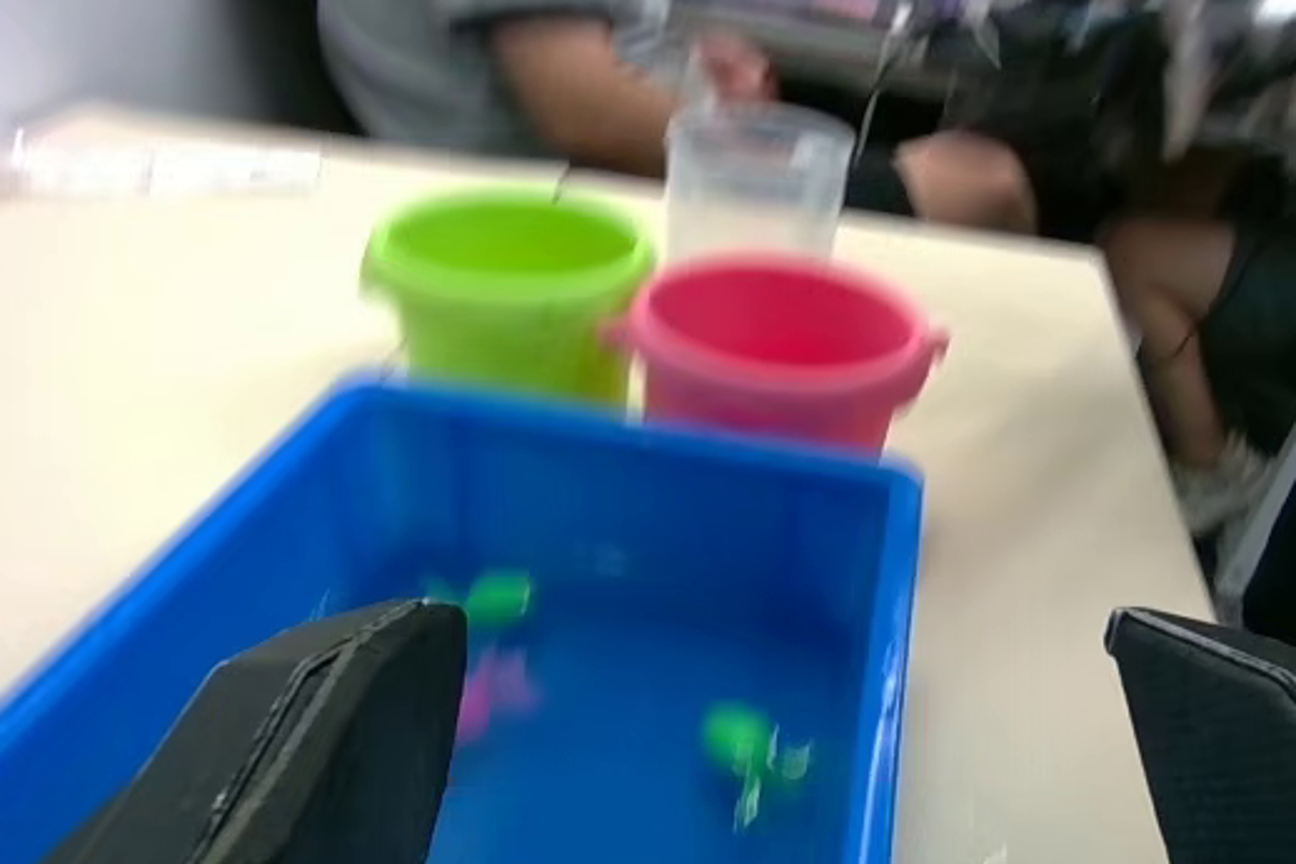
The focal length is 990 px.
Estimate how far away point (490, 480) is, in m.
0.323
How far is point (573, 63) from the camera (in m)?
0.898
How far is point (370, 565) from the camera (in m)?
0.330
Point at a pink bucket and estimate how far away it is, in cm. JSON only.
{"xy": [832, 383], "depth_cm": 34.4}
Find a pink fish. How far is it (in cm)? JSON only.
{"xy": [500, 687], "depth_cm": 31.1}
